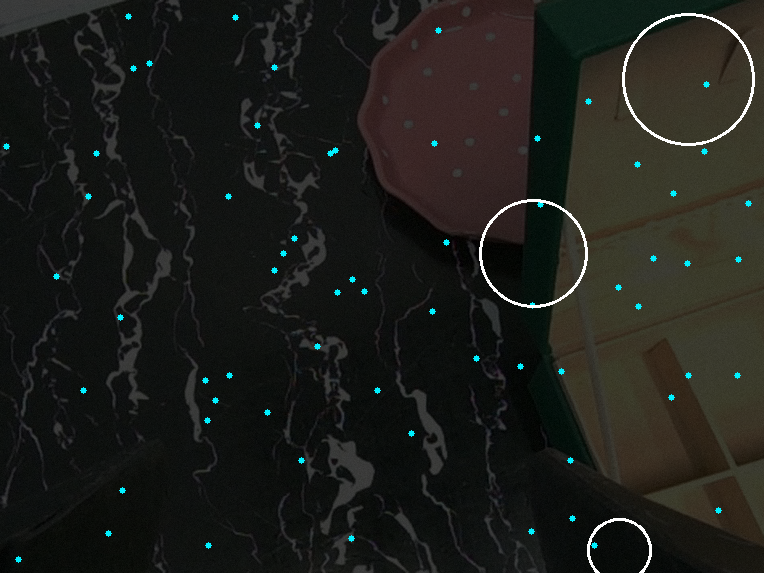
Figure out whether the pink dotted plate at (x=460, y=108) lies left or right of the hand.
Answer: Easy: right.
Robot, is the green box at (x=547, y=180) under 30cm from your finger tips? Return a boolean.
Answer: true
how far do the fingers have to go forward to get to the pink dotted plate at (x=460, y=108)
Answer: 33.6cm or so.
